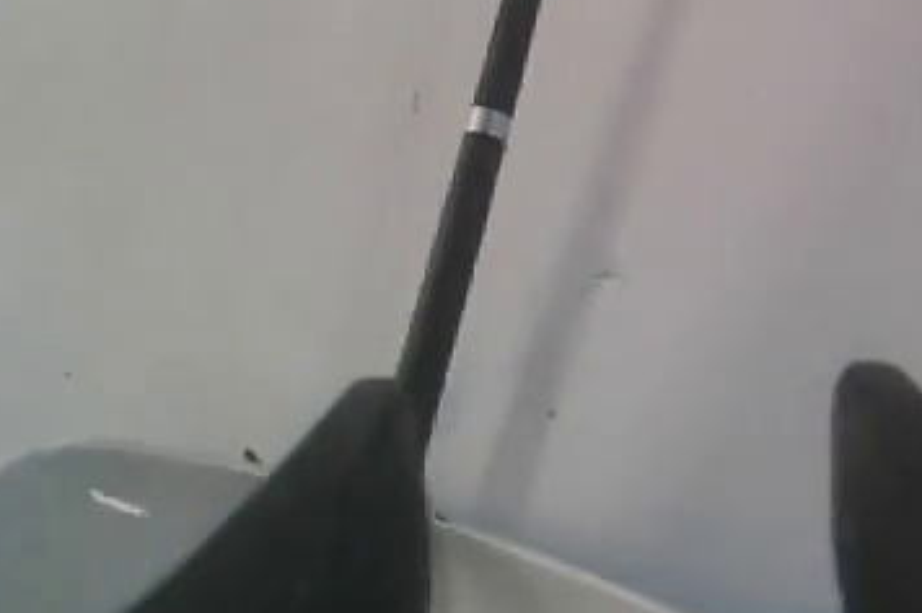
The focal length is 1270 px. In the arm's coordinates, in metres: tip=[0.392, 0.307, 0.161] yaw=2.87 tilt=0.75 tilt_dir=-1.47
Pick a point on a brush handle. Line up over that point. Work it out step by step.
Brush handle: pixel (431, 340)
Going straight down, the gripper lands at: (831, 540)
Offset right in the image: about -0.090 m
Offset up in the image: about 0.043 m
Image right, in the arm's axes = (cos(yaw), sin(yaw)) = (cos(2.87), sin(2.87)) = (-0.963, 0.268)
Image up, in the arm's axes = (-sin(yaw), cos(yaw)) = (-0.268, -0.963)
Move = offset right * image right + offset up * image up = -0.090 * (-0.963, 0.268) + 0.043 * (-0.268, -0.963) = (0.075, -0.066) m
Goal = tip + move = (0.392, 0.307) + (0.075, -0.066) = (0.467, 0.241) m
Length of the move = sqrt(0.075^2 + (-0.066)^2) = 0.100 m
Lined up before the move (within 0.02 m)? 0.100 >= 0.02, so no
